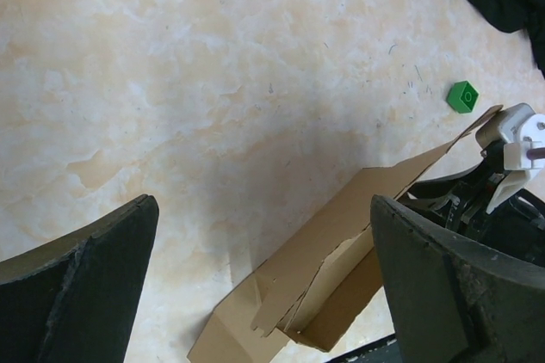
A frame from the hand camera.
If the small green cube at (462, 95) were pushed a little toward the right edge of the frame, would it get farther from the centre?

yes

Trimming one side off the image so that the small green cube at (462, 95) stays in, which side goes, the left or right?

left

